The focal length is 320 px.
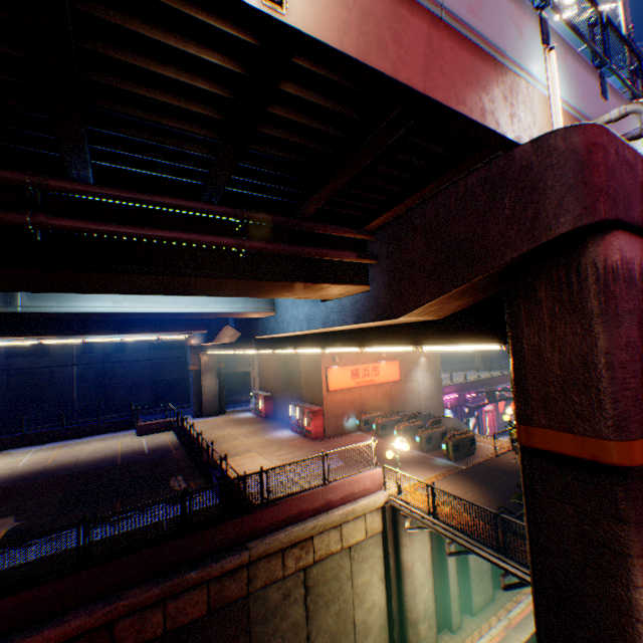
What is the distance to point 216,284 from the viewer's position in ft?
20.4

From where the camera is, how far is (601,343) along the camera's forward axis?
4320mm

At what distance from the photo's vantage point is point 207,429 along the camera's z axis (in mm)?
25766

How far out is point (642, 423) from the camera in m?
4.30

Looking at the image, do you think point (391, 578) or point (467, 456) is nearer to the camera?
point (391, 578)

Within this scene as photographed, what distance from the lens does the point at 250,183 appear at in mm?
5707

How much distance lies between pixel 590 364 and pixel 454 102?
3883mm

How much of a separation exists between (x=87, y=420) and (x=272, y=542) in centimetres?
3234

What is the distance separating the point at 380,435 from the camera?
20984 millimetres

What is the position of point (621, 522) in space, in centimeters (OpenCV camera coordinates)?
(397, 267, 426)

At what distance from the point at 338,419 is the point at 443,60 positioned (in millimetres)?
20796

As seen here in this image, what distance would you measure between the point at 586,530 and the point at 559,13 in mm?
8278

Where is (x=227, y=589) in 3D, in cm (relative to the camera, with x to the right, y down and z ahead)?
(-289, 824, 990)

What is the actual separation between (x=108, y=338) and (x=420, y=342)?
78.4ft

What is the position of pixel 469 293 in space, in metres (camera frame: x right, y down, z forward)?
(2.79, -0.52, 6.05)

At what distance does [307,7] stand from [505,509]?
14.7m

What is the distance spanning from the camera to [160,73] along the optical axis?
3.38 metres

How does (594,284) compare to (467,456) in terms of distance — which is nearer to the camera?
(594,284)

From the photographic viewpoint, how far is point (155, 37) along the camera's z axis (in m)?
3.03

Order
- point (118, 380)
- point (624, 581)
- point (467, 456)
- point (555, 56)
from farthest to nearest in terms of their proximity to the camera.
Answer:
1. point (118, 380)
2. point (467, 456)
3. point (555, 56)
4. point (624, 581)

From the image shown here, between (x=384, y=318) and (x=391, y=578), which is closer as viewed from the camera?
(x=384, y=318)

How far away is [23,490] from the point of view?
15.8 metres

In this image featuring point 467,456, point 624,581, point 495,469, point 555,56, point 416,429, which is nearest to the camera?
point 624,581
